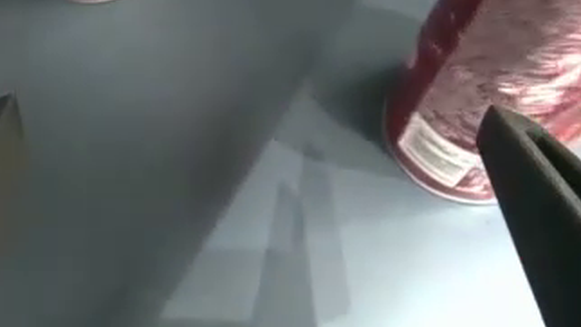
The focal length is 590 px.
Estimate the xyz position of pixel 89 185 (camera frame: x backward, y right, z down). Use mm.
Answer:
(-230, -82, 9)

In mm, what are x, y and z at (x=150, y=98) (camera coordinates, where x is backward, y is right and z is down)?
(-245, -60, -28)

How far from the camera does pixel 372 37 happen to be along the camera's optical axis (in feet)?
0.853

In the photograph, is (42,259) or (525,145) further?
(42,259)

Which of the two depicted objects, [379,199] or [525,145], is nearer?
[525,145]

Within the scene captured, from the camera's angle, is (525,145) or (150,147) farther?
(150,147)

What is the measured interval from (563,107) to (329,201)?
0.098 m

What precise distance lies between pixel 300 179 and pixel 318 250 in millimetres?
29

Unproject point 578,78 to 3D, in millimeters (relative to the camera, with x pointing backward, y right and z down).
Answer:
(-144, 64, -19)

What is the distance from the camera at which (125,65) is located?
0.817 feet

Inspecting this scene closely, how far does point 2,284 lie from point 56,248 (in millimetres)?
25

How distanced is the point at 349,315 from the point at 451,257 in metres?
0.044

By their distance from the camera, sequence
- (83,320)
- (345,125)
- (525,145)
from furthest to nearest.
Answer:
(345,125)
(83,320)
(525,145)

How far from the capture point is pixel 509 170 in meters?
0.119

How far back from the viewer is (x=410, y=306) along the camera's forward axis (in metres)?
0.223

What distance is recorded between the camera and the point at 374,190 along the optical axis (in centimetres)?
23.7

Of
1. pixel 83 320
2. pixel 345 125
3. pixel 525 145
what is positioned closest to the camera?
pixel 525 145

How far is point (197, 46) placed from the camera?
0.832 feet

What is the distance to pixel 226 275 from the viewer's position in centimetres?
22.2

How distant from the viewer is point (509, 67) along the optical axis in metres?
0.148

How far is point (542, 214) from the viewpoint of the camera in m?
0.108

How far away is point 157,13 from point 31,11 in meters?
0.059
